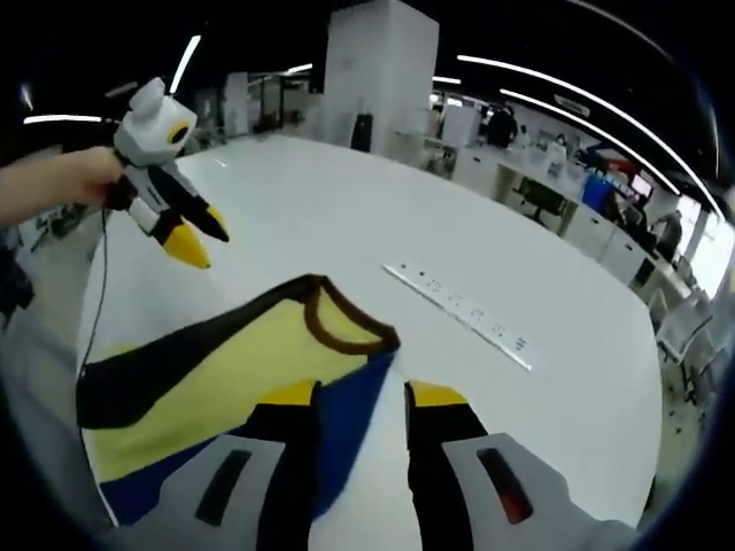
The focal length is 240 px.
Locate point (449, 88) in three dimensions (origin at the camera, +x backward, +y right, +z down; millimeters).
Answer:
(-4805, 2313, -5011)

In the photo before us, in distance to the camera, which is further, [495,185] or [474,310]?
[495,185]

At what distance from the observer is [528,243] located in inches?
21.55

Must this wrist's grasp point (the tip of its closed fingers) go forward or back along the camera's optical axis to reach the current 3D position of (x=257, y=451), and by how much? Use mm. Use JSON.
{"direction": "back", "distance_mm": 75}

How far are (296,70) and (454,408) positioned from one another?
683.2 cm

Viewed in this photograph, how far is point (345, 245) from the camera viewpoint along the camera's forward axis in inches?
17.81

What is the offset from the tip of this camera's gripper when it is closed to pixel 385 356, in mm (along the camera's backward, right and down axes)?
(-137, 14, 36)

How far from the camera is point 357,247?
0.450 meters

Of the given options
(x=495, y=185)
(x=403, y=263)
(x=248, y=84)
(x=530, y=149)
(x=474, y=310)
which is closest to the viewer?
(x=474, y=310)

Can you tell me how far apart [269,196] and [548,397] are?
74.6 cm

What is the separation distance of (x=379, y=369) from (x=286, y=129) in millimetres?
6660

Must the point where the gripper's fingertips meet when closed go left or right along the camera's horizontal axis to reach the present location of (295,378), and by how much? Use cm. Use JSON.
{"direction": "left", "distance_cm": 8.4}

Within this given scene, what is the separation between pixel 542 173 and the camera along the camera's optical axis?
58.74 inches

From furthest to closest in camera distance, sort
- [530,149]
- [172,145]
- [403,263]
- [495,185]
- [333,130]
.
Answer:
[333,130] > [495,185] > [530,149] > [403,263] > [172,145]

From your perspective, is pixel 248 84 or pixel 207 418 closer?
pixel 207 418

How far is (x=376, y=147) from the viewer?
8.286 ft

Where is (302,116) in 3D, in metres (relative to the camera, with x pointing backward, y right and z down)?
(-4.967, -1.498, -3.940)

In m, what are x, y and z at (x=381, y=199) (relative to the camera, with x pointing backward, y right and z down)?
(-0.642, 0.051, -0.209)

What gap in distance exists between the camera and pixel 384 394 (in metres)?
0.241

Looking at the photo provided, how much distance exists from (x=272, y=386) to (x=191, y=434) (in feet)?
0.361

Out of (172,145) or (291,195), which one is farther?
(291,195)

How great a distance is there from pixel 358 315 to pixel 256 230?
310mm

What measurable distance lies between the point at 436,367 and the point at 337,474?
16.8 centimetres

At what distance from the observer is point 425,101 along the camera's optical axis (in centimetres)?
252.8

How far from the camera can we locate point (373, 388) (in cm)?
23.8

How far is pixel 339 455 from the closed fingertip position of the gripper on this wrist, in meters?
0.123

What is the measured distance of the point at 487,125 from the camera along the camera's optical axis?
10.057 ft
